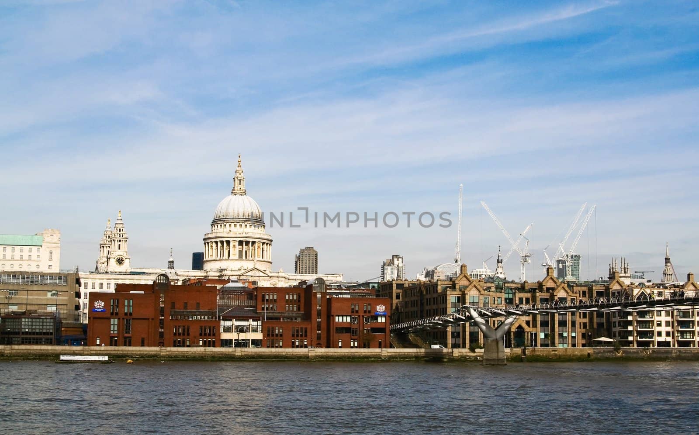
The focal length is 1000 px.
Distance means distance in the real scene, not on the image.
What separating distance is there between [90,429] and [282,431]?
444 inches

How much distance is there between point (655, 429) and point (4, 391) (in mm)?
48807

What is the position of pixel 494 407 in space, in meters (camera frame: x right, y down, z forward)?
(10.52, 13.74, 72.56)

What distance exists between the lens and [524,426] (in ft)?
206

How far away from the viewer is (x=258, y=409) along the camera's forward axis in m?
69.8

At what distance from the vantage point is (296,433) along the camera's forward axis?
58719 mm

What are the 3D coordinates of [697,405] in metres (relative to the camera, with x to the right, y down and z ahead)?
(25.53, 13.78, 73.62)

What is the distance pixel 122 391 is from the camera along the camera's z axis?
7969 cm

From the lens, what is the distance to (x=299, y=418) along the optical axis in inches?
2571

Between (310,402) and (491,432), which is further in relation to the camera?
(310,402)

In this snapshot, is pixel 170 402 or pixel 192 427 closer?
pixel 192 427

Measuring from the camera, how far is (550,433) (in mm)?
60094

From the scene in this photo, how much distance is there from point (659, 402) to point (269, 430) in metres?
32.3

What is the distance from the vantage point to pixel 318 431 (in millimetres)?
59719

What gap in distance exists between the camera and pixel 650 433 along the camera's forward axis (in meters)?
59.9

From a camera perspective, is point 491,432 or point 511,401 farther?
point 511,401

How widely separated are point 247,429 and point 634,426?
24085 millimetres

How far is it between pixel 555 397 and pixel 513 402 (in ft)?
16.5

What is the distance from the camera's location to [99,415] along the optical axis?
65.2 metres

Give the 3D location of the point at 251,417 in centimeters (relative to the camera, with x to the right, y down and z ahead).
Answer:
(-642, 1309, 6562)

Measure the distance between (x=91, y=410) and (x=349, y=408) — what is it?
1763 cm
